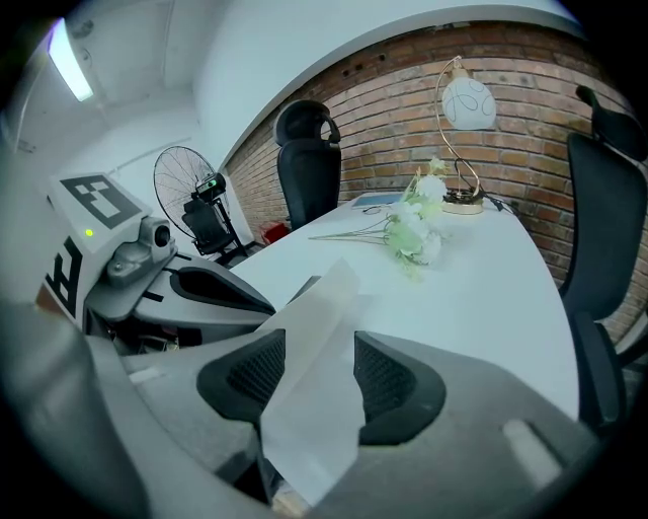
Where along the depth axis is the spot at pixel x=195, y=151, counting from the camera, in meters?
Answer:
The spot at pixel x=195, y=151 lies at roughly 1.755 meters from the camera.
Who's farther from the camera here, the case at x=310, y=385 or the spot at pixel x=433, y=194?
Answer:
When the case at x=310, y=385 and the spot at pixel x=433, y=194 are compared by camera distance, the farther is the spot at pixel x=433, y=194.
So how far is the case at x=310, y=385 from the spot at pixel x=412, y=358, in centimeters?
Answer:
The case at x=310, y=385 and the spot at pixel x=412, y=358 sit about 11.2 centimeters from each other.
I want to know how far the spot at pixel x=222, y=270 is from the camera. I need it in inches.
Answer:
Seen from the camera, the spot at pixel x=222, y=270 lies at a depth of 5.4 inches.
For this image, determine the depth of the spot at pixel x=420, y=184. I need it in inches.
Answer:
The depth of the spot at pixel x=420, y=184 is 8.0 inches.
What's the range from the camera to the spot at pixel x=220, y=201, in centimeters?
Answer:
Measured from the camera, the spot at pixel x=220, y=201 is 101.8 centimeters away.
